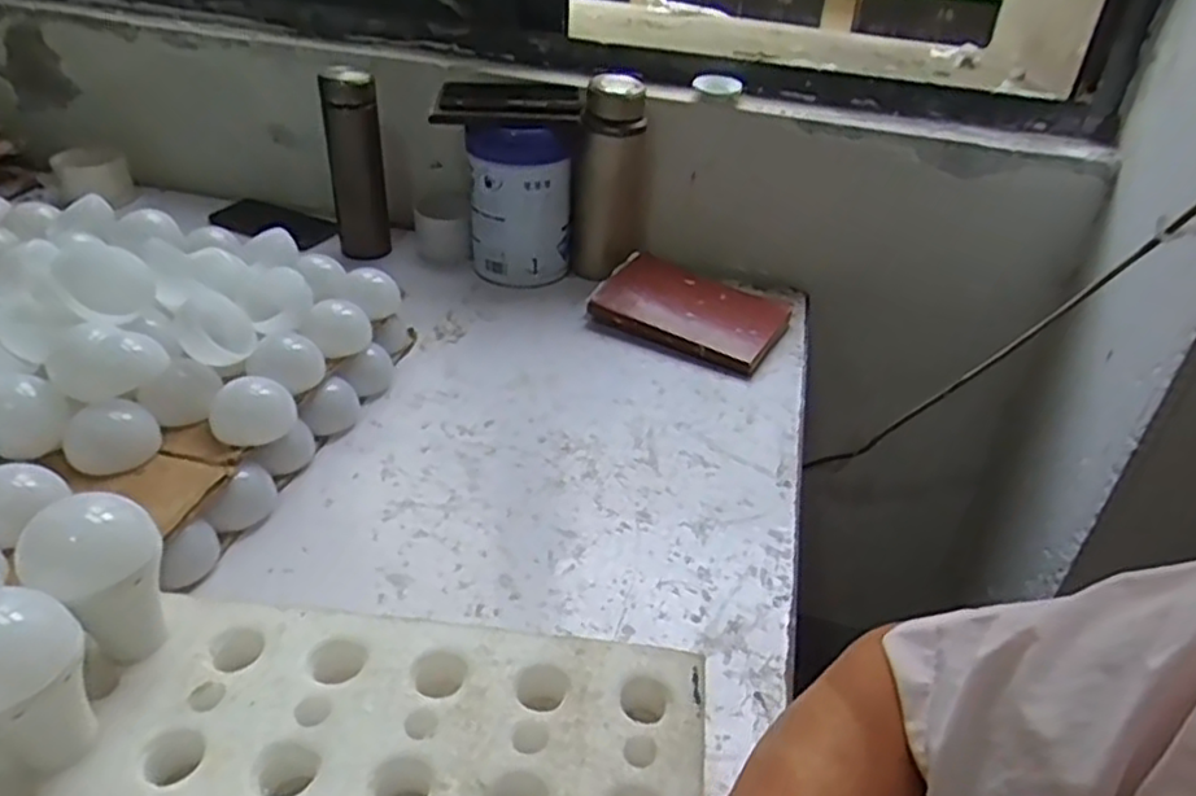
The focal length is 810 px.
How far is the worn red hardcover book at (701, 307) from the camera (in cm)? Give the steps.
Opposite edges: (603, 280), (776, 343)
Actual size ≈ 21.8 cm
Apparent size = sqrt((776 - 603)^2 + (343 - 280)^2) = 184 px
Depth = focal length * actual size / apparent size = 810 * 21.8 / 184 = 96.0 cm
